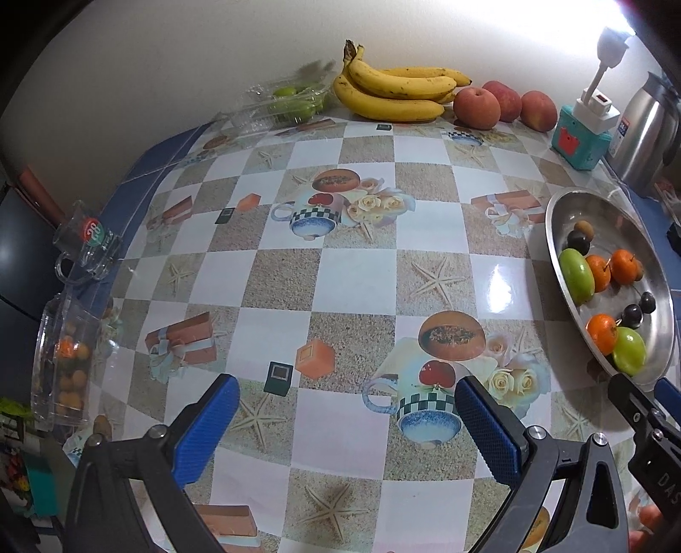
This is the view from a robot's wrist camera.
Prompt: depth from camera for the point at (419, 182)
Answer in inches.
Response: Around 10.0in

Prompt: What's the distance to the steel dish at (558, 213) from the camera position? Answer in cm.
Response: Around 19.3cm

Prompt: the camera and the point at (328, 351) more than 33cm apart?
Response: No

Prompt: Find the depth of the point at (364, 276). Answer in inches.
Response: Around 8.5in

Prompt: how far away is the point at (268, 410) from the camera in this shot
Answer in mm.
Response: Around 179mm

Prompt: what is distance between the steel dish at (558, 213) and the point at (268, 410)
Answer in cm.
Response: Around 32.8cm

